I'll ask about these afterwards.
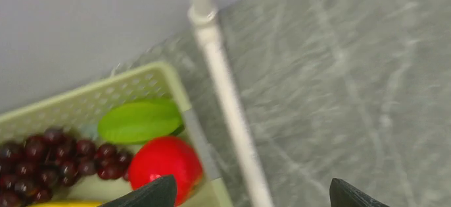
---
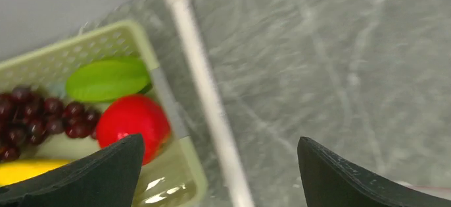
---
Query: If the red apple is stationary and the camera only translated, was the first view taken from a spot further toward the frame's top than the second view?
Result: Yes.
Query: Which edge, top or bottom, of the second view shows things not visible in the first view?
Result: Bottom.
